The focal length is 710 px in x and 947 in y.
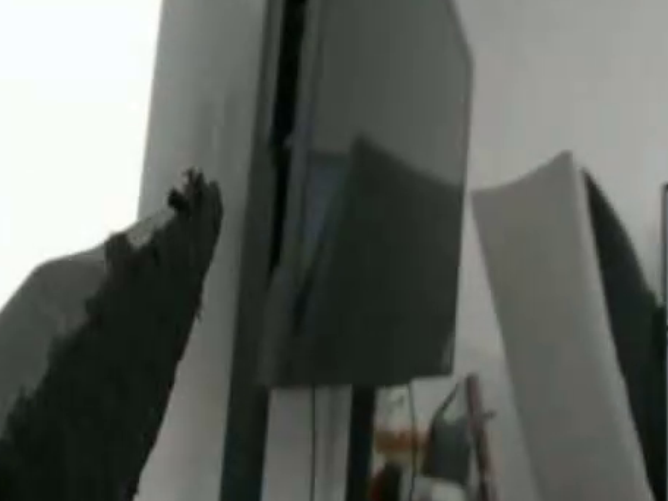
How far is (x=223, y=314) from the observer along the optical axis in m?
1.024

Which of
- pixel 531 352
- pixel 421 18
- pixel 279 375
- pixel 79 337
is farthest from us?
pixel 531 352

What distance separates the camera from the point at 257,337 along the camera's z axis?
0.911m

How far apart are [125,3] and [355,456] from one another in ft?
2.557

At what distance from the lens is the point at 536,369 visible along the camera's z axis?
182.1 cm

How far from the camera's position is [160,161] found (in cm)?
88.7

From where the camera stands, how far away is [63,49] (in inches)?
35.63

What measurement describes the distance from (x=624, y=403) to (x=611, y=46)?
1.821 meters

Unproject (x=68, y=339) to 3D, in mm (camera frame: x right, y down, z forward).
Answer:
(-29, 7, 87)

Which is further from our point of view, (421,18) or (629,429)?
(629,429)

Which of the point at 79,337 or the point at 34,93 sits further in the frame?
the point at 34,93

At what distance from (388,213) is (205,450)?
0.347 meters

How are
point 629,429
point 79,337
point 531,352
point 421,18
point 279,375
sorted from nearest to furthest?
point 79,337, point 279,375, point 421,18, point 629,429, point 531,352

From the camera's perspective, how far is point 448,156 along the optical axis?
1.383m

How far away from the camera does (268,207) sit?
91.0 centimetres

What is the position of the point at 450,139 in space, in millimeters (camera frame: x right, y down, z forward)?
(229, -163, 1377)

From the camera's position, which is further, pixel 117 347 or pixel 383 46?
pixel 383 46

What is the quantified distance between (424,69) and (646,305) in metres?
0.888

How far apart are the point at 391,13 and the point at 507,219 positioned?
833mm

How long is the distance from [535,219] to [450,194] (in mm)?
332

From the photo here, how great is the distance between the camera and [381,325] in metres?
1.041

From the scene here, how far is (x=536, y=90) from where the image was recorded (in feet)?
10.178

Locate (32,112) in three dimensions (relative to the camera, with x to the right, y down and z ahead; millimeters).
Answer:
(-353, -126, 914)
